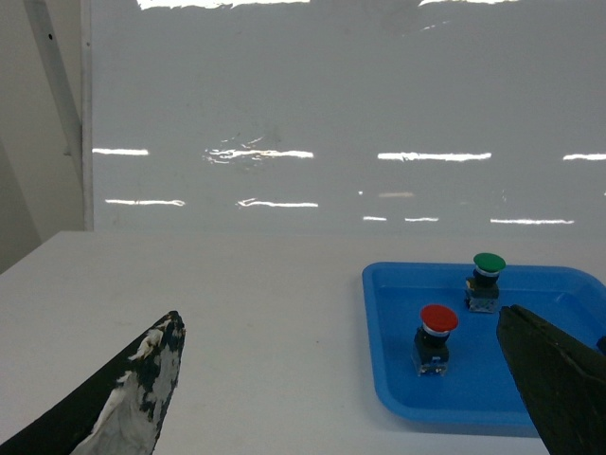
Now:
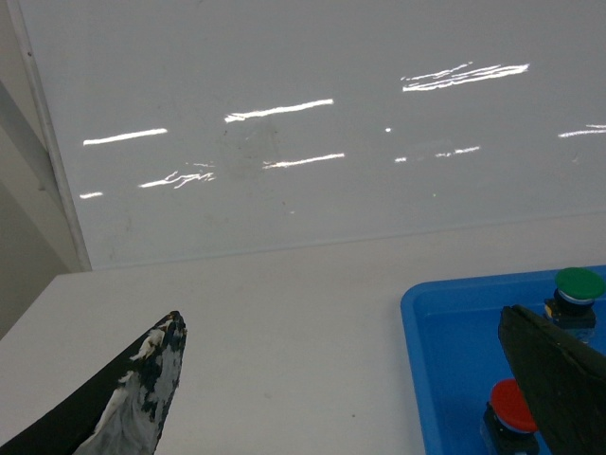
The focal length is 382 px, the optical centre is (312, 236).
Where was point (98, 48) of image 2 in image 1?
[148, 51]
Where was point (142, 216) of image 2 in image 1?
[152, 191]
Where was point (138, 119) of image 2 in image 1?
[168, 111]
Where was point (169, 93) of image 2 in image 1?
[199, 95]
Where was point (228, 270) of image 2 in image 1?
[221, 244]
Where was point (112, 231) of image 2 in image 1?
[121, 200]
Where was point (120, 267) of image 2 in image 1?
[121, 233]
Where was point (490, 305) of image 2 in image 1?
[429, 285]
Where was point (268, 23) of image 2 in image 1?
[288, 58]
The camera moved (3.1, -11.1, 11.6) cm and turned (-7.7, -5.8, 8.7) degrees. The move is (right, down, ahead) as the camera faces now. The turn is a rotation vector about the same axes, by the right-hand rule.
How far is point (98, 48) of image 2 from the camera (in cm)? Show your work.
Match in image 1: (148, 51)
Lens distortion: small
Corrected for the turn = (148, 51) rotated by (7.7, 5.8, -8.7) degrees = (152, 19)
Disparity in x = 152 - 98 = 54 px
Pixels from centre = 152 - 312 = -160 px
Depth = (focal length * move right - pixels from centre * move ahead) / disparity = (382 * 3.1 - (-160) * 11.6) / 54 = (1184.2 - (-1856)) / 54 = 3040.2 / 54 = 56.3 cm
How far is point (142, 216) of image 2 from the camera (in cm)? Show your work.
Match in image 1: (152, 191)
Lens distortion: small
Corrected for the turn = (152, 191) rotated by (7.7, 5.8, -8.7) degrees = (184, 162)
Disparity in y = 162 - 216 = -54 px
Pixels from centre = 162 - 236 = -74 px
Depth = (focal length * move down - pixels from centre * move ahead) / disparity = (382 * (-11.1) - (-74) * 11.6) / (-54) = (-4240.2 - (-858.4)) / (-54) = -3381.8 / (-54) = 62.6 cm
